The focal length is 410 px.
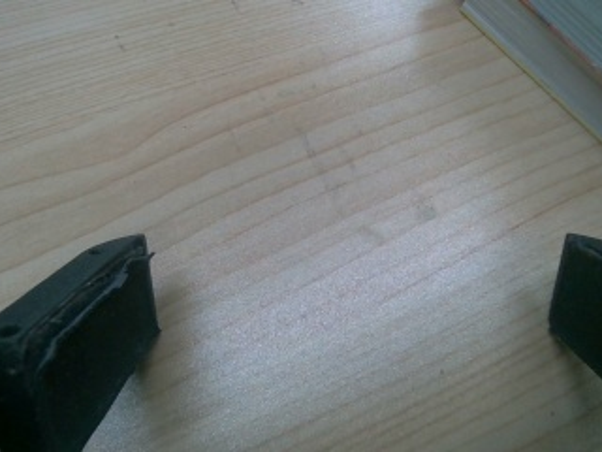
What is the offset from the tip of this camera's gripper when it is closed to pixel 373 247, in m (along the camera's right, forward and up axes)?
(0.007, -0.007, 0.002)

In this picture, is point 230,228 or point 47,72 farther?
point 47,72

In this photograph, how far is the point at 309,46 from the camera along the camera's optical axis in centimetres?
13.8

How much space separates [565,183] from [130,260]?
11.4cm

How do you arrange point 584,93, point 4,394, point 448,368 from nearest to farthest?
point 4,394 < point 448,368 < point 584,93

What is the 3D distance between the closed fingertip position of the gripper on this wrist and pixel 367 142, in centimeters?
3.4

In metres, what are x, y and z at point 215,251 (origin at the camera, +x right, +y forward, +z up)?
(-0.022, 0.106, -0.007)

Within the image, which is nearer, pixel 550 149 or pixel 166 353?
pixel 166 353

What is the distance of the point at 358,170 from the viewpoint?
116 millimetres

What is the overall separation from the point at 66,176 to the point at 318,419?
9.5cm

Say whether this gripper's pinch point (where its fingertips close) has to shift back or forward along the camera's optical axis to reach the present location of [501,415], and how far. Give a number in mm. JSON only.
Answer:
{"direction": "back", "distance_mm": 25}

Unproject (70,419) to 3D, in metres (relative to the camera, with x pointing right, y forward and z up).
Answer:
(-0.035, 0.061, -0.029)

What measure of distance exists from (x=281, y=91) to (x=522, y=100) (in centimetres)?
7.6

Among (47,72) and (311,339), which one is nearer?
(311,339)

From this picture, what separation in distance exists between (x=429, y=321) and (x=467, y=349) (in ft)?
0.034

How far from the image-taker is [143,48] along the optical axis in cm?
13.9

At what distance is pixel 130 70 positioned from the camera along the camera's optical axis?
0.135m

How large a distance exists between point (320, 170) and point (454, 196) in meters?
0.038

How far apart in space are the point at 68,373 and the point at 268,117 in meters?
0.088

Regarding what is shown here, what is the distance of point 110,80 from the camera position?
133 mm

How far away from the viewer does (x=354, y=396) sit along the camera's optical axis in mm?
91

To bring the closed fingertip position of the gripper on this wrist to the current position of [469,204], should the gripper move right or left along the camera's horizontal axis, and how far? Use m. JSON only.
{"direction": "right", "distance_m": 0.034}

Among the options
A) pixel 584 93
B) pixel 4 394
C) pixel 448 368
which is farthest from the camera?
pixel 584 93

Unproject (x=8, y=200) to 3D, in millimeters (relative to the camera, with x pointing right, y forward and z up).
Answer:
(-81, 114, 7)

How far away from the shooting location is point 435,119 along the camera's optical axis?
0.123 meters

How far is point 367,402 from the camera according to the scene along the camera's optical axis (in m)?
0.090

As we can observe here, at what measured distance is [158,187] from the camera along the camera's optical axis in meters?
0.115
